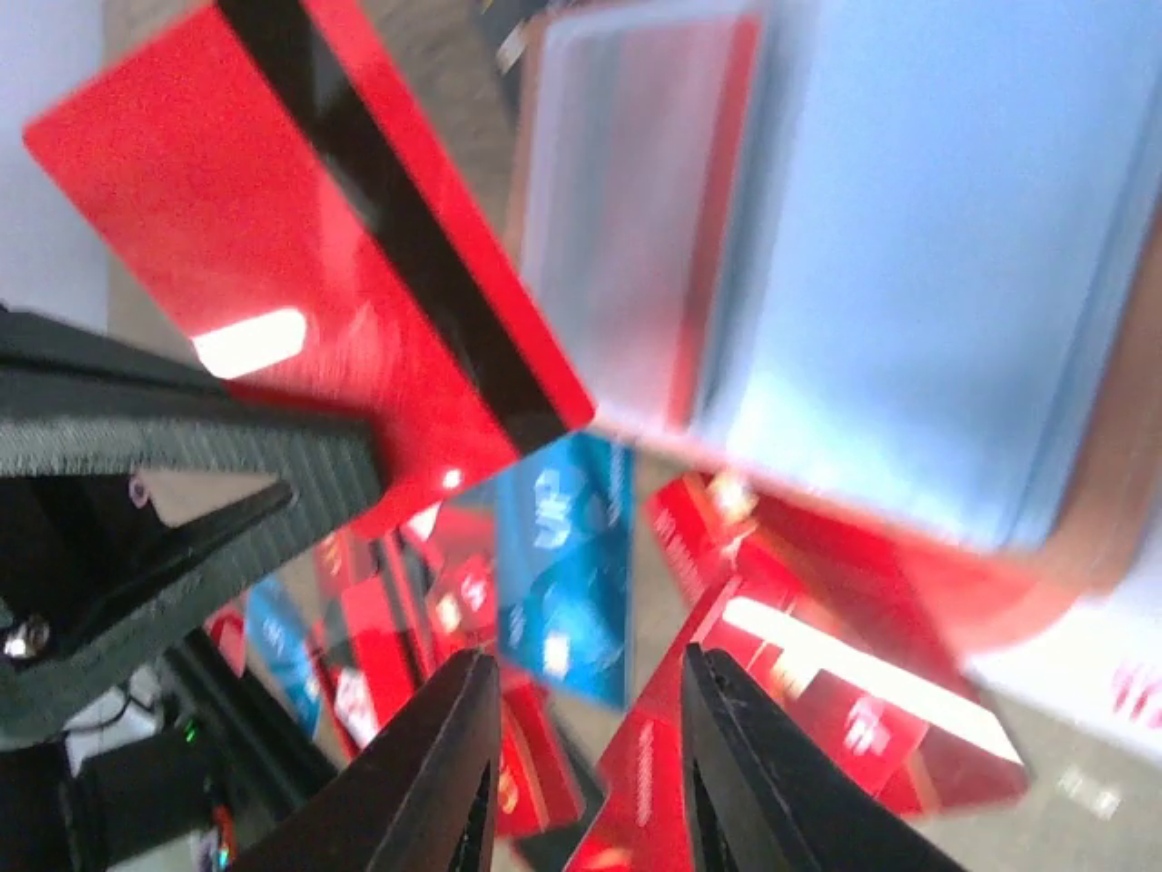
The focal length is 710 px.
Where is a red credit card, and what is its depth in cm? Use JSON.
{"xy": [256, 158], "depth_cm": 10.5}
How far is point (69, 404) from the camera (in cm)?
10.8
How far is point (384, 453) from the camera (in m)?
0.127
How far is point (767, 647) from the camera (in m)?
0.161
